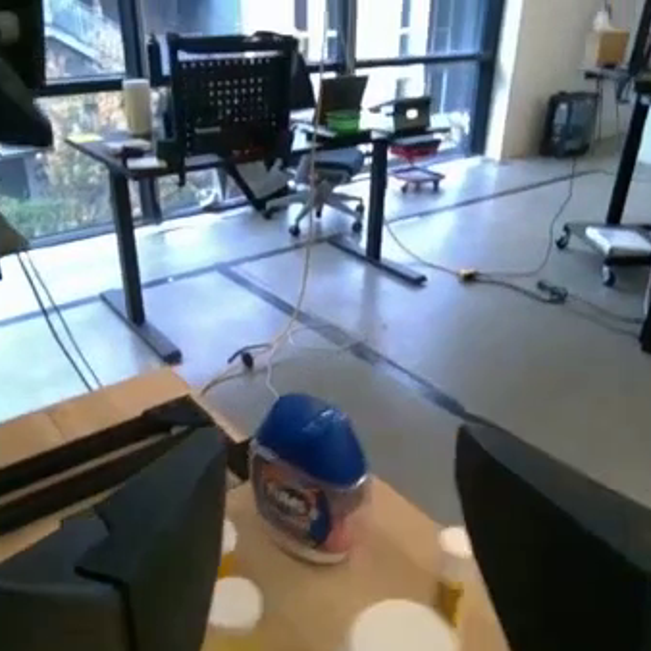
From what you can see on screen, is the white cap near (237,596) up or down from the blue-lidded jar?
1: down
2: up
1

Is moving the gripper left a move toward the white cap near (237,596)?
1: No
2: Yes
2

